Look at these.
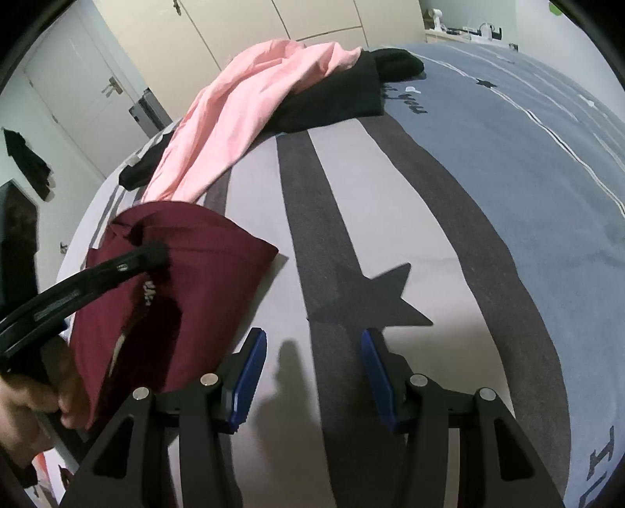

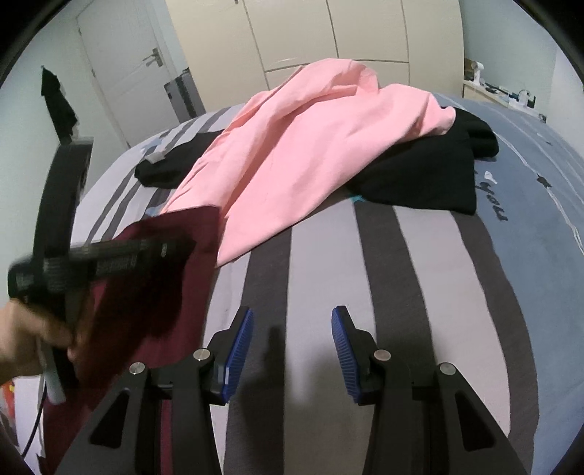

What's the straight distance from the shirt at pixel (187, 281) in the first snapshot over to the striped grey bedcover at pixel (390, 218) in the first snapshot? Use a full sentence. Measured in 3D, the distance from the shirt at pixel (187, 281) in the first snapshot to the striped grey bedcover at pixel (390, 218) in the first snapshot is 14.4 cm.
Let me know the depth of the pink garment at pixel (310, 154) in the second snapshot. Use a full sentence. The estimated depth of the pink garment at pixel (310, 154) in the second snapshot from the camera is 20.8 cm.
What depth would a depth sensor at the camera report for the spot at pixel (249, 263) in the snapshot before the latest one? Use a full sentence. The picture puts the spot at pixel (249, 263) in the snapshot before the latest one at a depth of 15.4 cm.
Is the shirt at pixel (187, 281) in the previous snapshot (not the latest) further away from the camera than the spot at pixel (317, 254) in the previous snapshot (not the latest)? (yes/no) no
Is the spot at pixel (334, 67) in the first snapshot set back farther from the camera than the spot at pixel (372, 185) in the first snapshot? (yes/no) yes
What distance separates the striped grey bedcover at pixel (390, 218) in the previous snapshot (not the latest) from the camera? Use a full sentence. Looking through the camera, the striped grey bedcover at pixel (390, 218) in the previous snapshot (not the latest) is about 16.0 cm away.
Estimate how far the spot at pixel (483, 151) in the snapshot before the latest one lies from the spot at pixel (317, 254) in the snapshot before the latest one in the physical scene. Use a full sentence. Between the spot at pixel (317, 254) in the snapshot before the latest one and the spot at pixel (483, 151) in the snapshot before the latest one, the distance is 19.1 cm.
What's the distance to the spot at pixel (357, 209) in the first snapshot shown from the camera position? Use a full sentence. The depth of the spot at pixel (357, 209) in the first snapshot shown is 17.4 cm.
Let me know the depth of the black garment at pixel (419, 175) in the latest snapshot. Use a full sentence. Measured from the camera, the black garment at pixel (419, 175) in the latest snapshot is 19.0 cm away.
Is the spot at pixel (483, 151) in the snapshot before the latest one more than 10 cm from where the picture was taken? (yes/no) yes
